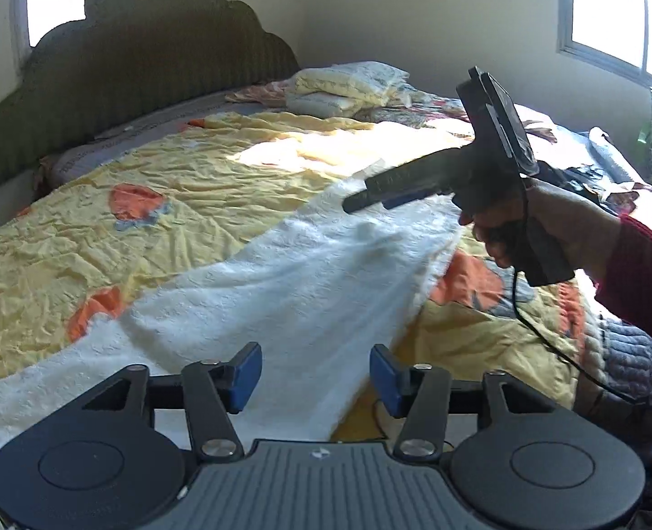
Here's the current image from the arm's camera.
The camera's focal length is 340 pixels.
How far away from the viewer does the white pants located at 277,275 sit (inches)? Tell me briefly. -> In camera coordinates, the white pants located at 277,275 has a depth of 12.6 inches.
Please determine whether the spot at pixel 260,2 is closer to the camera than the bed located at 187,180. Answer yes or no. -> no
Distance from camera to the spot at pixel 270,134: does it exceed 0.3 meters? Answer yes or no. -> yes
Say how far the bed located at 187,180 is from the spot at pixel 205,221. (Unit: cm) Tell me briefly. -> Straight-line distance, the bed located at 187,180 to the spot at pixel 205,221: 17.5 centimeters.
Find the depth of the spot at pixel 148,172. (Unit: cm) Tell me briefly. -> The camera is separated from the spot at pixel 148,172 by 59.3 centimeters.
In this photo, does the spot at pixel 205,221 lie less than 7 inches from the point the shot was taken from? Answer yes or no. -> no
